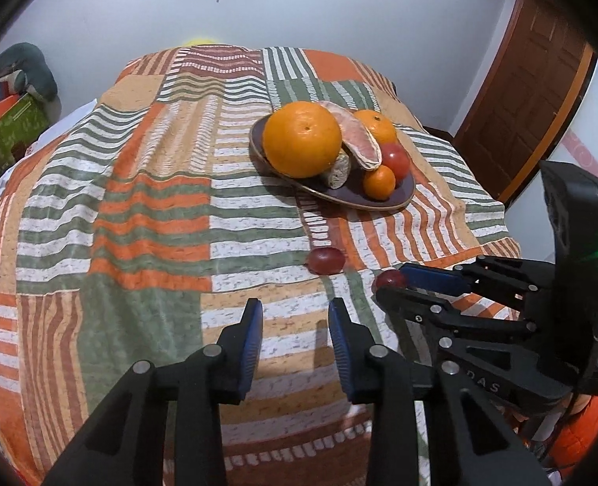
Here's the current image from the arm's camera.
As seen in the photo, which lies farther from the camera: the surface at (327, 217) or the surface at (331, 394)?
the surface at (327, 217)
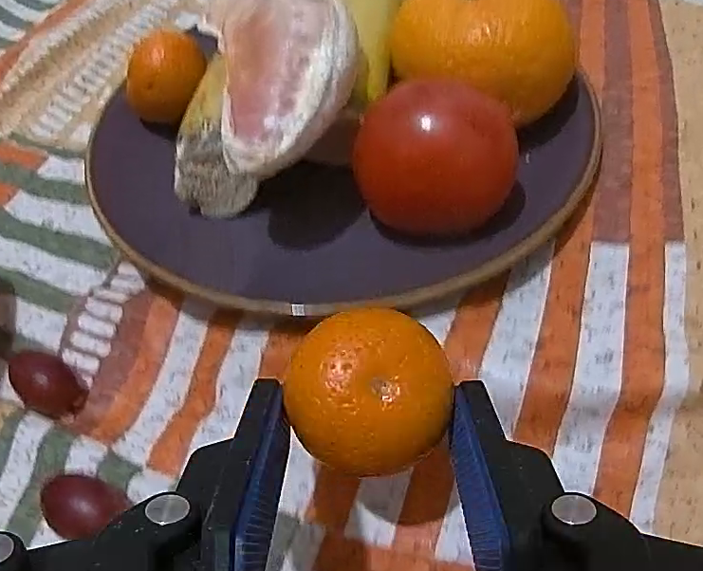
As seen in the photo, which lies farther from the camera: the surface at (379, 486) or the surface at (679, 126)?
the surface at (679, 126)
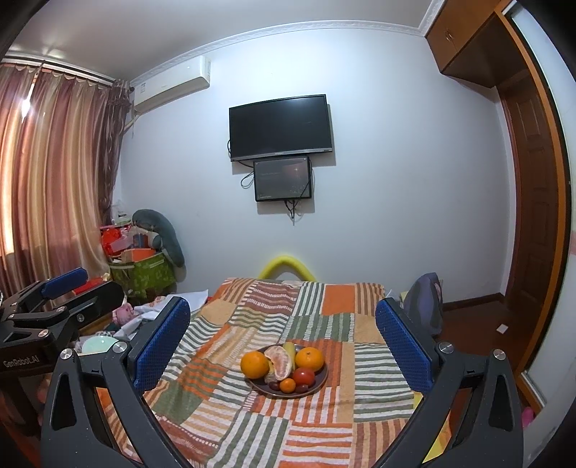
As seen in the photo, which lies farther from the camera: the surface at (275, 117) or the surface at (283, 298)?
the surface at (275, 117)
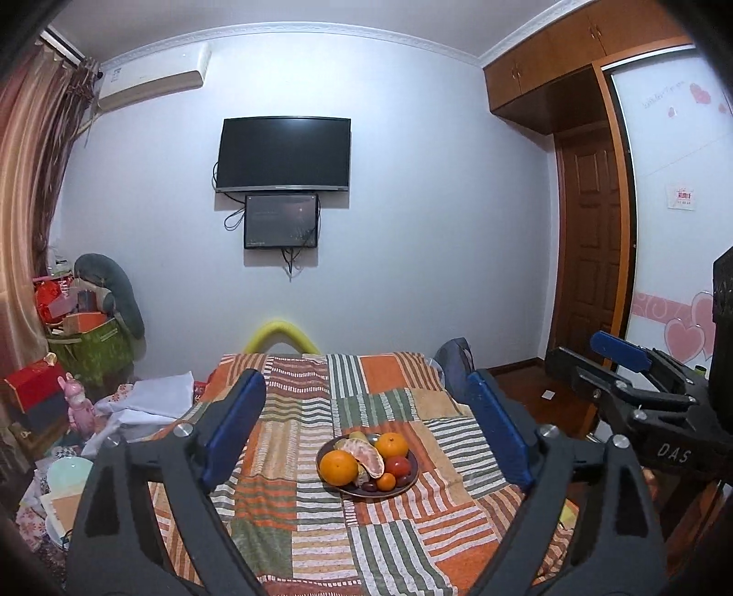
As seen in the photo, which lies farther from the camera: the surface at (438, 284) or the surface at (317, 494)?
the surface at (438, 284)
